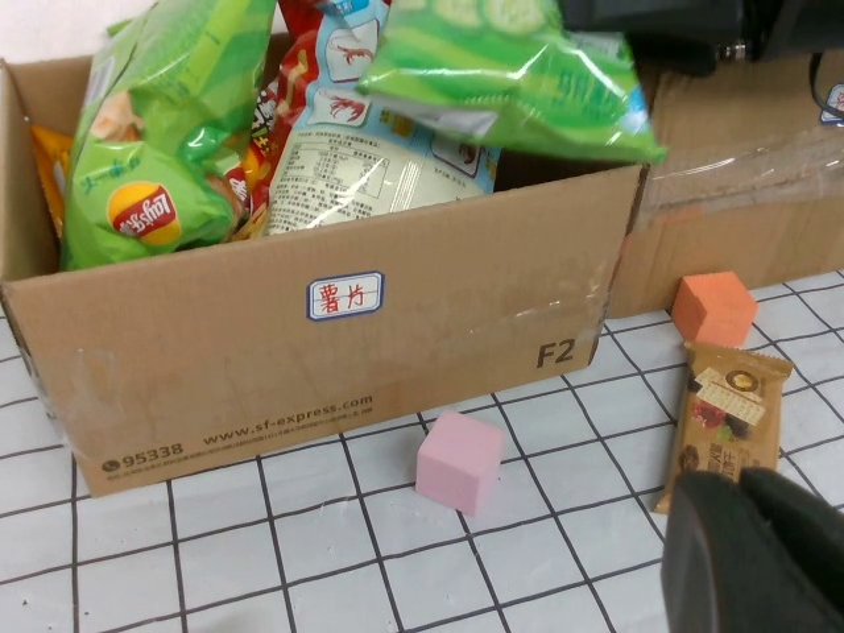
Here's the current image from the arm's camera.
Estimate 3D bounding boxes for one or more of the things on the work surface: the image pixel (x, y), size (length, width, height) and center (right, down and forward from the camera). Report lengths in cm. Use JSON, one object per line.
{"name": "pink cube", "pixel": [458, 463], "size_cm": [4.0, 3.5, 3.7], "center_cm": [2.1, 8.2, 42.9]}

